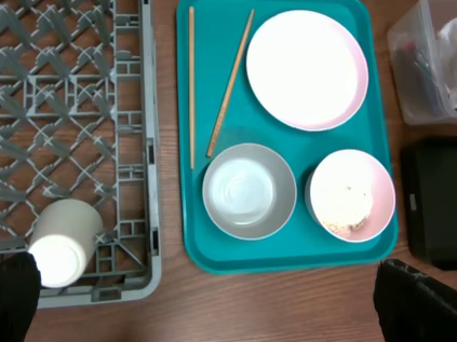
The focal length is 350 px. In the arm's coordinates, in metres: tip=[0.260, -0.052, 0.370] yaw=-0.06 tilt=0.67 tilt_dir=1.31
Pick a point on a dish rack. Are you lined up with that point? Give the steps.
Dish rack: pixel (9, 109)
Where the gripper would land if it went straight down: (161, 229)
Offset right in the picture ≈ -0.181 m
Offset up in the picture ≈ 0.134 m
Picture right, in the arm's axes = (cos(yaw), sin(yaw)) = (cos(-0.06), sin(-0.06)) = (0.998, -0.060)
Picture up, in the arm's axes = (-sin(yaw), cos(yaw)) = (0.060, 0.998)
Move = offset right * picture right + offset up * picture up = -0.181 * (0.998, -0.060) + 0.134 * (0.060, 0.998) = (-0.173, 0.145) m
Target = tip + move = (0.260, -0.052) + (-0.173, 0.145) = (0.087, 0.093) m
Length of the move = sqrt((-0.173)^2 + 0.145^2) = 0.226 m
Lined up (within 0.02 m)? 0.226 >= 0.02, so no
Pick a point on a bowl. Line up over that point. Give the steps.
Bowl: pixel (249, 183)
Where the gripper would land if it went straight down: (161, 229)
Offset right in the picture ≈ 0.115 m
Offset up in the picture ≈ 0.062 m
Picture right, in the arm's axes = (cos(yaw), sin(yaw)) = (cos(-0.06), sin(-0.06)) = (0.998, -0.060)
Picture up, in the arm's axes = (-sin(yaw), cos(yaw)) = (0.060, 0.998)
Move = offset right * picture right + offset up * picture up = 0.115 * (0.998, -0.060) + 0.062 * (0.060, 0.998) = (0.118, 0.055) m
Target = tip + move = (0.260, -0.052) + (0.118, 0.055) = (0.378, 0.003) m
Length of the move = sqrt(0.118^2 + 0.055^2) = 0.130 m
Lined up to begin with (within 0.02 m)? 0.130 >= 0.02, so no
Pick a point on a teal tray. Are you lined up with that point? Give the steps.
Teal tray: pixel (301, 246)
Where the gripper would land if it went straight down: (161, 229)
Offset right in the picture ≈ 0.192 m
Offset up in the picture ≈ -0.022 m
Picture right, in the arm's axes = (cos(yaw), sin(yaw)) = (cos(-0.06), sin(-0.06)) = (0.998, -0.060)
Picture up, in the arm's axes = (-sin(yaw), cos(yaw)) = (0.060, 0.998)
Move = offset right * picture right + offset up * picture up = 0.192 * (0.998, -0.060) + (-0.022) * (0.060, 0.998) = (0.190, -0.033) m
Target = tip + move = (0.260, -0.052) + (0.190, -0.033) = (0.450, -0.085) m
Length of the move = sqrt(0.190^2 + (-0.033)^2) = 0.193 m
Lined up (within 0.02 m)? 0.193 >= 0.02, so no
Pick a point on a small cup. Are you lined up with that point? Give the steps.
Small cup: pixel (69, 223)
Where the gripper would land if it went straight down: (161, 229)
Offset right in the picture ≈ -0.097 m
Offset up in the picture ≈ 0.007 m
Picture right, in the arm's axes = (cos(yaw), sin(yaw)) = (cos(-0.06), sin(-0.06)) = (0.998, -0.060)
Picture up, in the arm's axes = (-sin(yaw), cos(yaw)) = (0.060, 0.998)
Move = offset right * picture right + offset up * picture up = -0.097 * (0.998, -0.060) + 0.007 * (0.060, 0.998) = (-0.096, 0.013) m
Target = tip + move = (0.260, -0.052) + (-0.096, 0.013) = (0.164, -0.039) m
Length of the move = sqrt((-0.096)^2 + 0.013^2) = 0.097 m
Lined up (within 0.02 m)? 0.097 >= 0.02, so no
